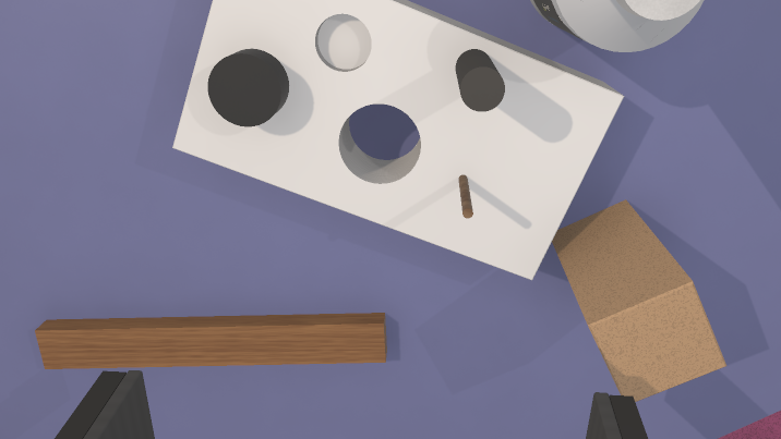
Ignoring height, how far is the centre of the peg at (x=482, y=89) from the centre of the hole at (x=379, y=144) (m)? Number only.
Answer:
0.06
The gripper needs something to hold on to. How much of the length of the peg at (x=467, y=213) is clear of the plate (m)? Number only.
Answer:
0.05
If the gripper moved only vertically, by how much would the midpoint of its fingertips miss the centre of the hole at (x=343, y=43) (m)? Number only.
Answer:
0.05
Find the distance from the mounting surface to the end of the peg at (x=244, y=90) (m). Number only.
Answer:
0.02
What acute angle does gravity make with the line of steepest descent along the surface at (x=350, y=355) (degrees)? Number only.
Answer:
90
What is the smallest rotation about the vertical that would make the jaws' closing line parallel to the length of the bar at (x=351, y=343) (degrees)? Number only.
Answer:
4
